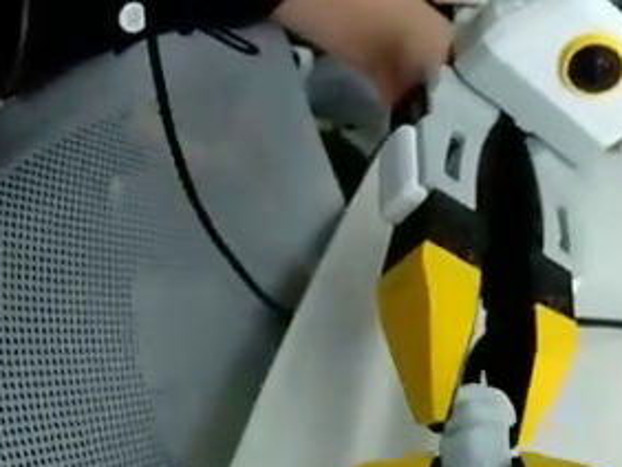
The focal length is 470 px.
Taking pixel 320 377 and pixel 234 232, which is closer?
pixel 320 377

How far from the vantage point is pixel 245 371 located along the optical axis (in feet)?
0.835

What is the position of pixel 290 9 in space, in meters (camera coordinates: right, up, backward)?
(-0.023, 0.152, -0.298)

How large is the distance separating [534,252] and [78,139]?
0.198 metres

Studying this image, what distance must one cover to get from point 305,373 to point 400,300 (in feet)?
0.423

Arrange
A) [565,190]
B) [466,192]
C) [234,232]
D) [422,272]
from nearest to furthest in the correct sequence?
[422,272]
[466,192]
[565,190]
[234,232]

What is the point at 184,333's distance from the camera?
0.742ft

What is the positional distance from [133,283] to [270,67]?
0.652 feet

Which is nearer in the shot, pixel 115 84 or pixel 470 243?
pixel 470 243

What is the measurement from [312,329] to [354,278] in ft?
0.175

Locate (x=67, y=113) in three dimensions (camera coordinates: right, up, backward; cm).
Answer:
(-11.6, 5.2, -19.0)

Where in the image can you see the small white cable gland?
(477, 441)

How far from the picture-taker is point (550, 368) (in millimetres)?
125

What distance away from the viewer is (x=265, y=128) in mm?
323

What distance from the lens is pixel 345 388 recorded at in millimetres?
230

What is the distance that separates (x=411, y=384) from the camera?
0.119 m

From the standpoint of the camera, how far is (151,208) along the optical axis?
0.741ft

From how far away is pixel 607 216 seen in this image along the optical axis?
1.180 ft
